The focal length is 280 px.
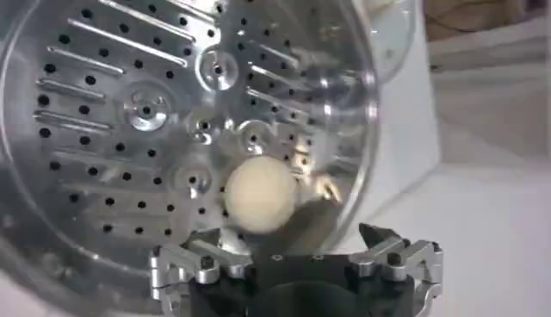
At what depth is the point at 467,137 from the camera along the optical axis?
770mm

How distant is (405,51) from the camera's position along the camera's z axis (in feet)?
1.95

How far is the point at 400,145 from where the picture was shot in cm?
62.3

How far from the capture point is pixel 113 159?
22.7 cm

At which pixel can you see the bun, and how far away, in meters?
(260, 193), 0.253 meters

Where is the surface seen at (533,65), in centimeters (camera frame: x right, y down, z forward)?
(89.0, -33.9, 96.6)

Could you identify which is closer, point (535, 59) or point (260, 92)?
point (260, 92)

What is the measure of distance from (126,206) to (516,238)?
56.5 cm

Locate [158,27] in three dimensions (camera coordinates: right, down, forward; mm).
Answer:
(-97, -110, 228)

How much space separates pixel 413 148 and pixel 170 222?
0.57m

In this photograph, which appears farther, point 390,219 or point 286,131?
point 390,219

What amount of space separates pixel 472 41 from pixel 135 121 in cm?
127.6

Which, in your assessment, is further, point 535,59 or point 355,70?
point 535,59

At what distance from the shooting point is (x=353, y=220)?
0.27m

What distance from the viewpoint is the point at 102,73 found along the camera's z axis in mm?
213

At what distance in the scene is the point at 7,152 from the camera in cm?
19.2

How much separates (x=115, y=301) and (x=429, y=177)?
2.227ft

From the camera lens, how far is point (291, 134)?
0.30 m
